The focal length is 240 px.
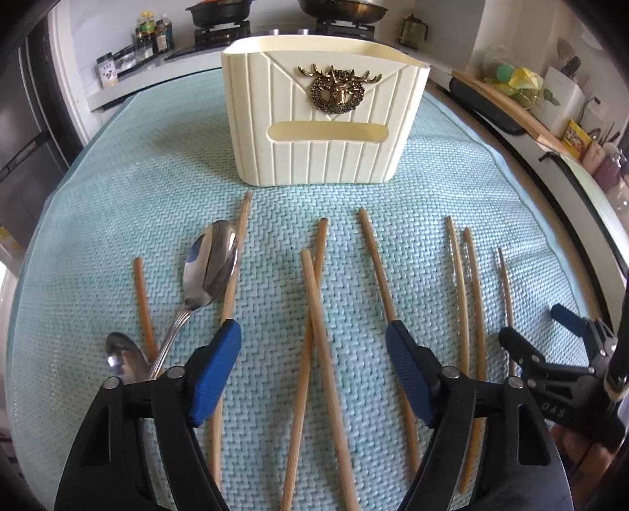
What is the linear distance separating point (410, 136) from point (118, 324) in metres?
0.399

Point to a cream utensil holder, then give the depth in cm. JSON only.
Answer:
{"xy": [321, 126], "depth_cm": 16.7}

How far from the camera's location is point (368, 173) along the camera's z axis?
0.708 feet

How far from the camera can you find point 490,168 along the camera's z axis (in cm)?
28.5

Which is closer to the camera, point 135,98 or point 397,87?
point 397,87

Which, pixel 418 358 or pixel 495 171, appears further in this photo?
pixel 495 171

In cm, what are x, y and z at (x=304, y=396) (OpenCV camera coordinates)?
(-0.5, 7.9, 12.6)

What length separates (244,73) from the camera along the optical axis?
12.1cm

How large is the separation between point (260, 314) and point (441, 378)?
0.117 m

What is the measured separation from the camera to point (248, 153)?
7.23 inches

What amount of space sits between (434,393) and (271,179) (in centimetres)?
20.1

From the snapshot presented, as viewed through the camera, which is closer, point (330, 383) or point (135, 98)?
point (330, 383)

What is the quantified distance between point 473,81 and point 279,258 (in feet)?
2.116

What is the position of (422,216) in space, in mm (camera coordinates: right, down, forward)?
(103, -41, 209)

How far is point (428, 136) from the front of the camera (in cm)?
30.1

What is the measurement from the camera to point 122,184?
0.711 ft

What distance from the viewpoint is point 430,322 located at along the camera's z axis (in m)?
0.159

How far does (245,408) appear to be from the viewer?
123 millimetres

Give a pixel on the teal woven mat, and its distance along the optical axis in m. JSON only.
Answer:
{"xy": [157, 189], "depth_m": 0.215}
